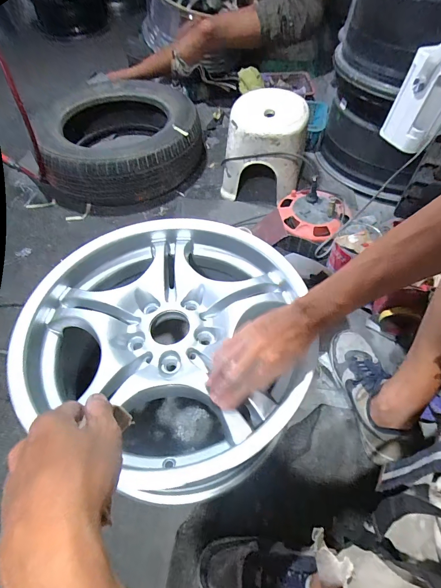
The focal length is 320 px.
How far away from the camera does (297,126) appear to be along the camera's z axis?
2.798 feet

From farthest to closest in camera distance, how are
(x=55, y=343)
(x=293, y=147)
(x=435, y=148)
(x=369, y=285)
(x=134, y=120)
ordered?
(x=134, y=120)
(x=293, y=147)
(x=435, y=148)
(x=55, y=343)
(x=369, y=285)

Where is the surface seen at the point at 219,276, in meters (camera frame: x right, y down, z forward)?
(-0.001, -0.037, 0.671)

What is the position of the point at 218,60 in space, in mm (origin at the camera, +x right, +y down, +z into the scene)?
(-8, -970, 1332)

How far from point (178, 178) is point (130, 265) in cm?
48.6

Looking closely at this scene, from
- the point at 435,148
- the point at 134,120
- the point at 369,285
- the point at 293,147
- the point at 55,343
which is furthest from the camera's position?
the point at 134,120

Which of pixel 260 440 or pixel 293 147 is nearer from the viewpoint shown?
pixel 260 440

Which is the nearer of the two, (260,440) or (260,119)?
(260,440)

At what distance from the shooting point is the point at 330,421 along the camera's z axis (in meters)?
0.623

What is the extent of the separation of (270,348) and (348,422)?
1.105 feet

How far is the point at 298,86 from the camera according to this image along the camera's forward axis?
1299mm

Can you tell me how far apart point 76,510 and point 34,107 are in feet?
3.956

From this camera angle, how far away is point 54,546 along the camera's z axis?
148mm

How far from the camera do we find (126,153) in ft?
2.888

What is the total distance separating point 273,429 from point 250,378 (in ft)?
0.225

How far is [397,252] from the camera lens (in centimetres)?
36.5

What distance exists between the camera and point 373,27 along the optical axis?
0.769 meters

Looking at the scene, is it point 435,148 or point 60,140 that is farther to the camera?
point 60,140

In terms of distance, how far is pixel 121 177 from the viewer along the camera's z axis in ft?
3.002

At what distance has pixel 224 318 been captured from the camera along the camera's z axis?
531 mm

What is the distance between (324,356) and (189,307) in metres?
0.321

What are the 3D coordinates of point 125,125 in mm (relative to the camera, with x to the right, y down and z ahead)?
(-353, -629, 1194)

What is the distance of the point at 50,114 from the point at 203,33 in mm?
652
